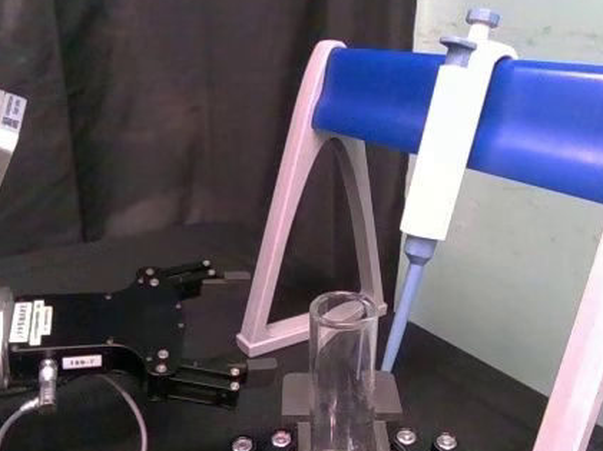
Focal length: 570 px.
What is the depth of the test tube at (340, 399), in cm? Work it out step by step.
Actual span ≈ 1.5 cm
Opposite edges: (312, 399), (373, 399)
Apparent span = 373 - 312 = 61 px
Distance from the camera = focal length × actual span / apparent span = 570 × 1.5 / 61 = 14.0 cm
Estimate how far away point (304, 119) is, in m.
0.48
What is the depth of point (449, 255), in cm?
91.5
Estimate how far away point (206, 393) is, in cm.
32.5
